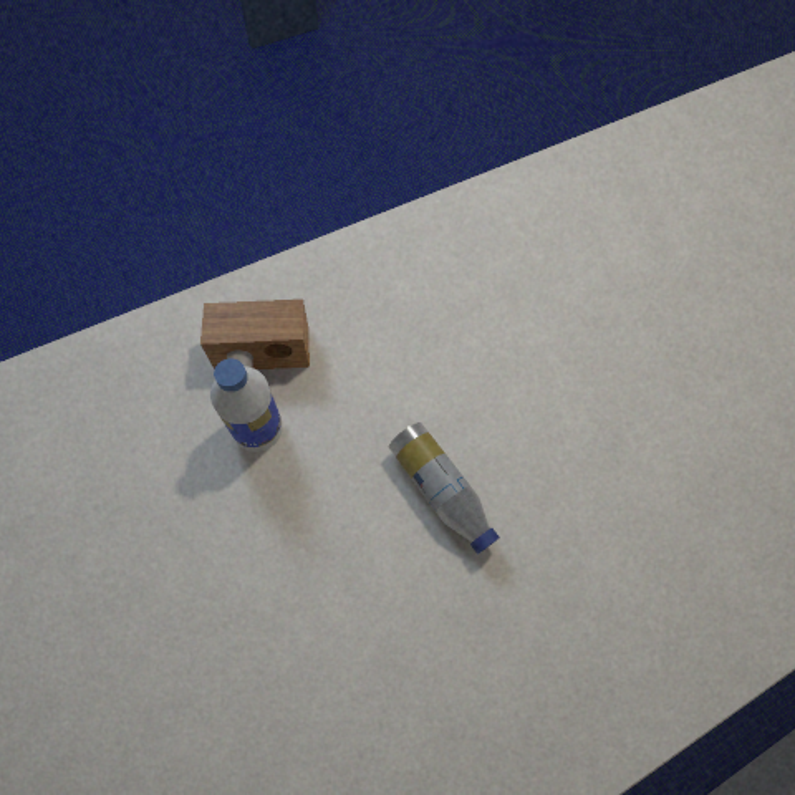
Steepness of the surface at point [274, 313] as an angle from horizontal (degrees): 0°
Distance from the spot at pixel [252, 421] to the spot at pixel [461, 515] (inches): 9.4 inches
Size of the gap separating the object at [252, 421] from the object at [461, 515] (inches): 5.1 inches
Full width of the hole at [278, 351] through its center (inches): 1.3 inches
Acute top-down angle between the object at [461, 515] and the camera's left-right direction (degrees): 55°
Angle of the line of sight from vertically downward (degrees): 25°
